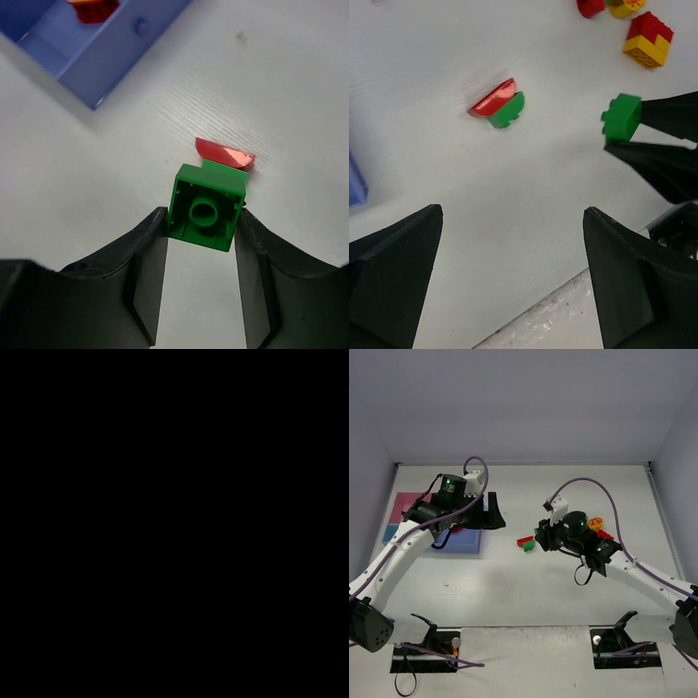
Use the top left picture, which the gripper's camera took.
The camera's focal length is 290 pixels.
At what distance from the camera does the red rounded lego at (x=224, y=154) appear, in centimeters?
29 cm or so.
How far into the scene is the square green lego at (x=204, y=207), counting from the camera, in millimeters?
Depth: 135 mm.
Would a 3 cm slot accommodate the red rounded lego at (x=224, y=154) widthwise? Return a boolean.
true
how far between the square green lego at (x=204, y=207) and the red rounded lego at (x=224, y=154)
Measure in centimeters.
The distance is about 16 cm.
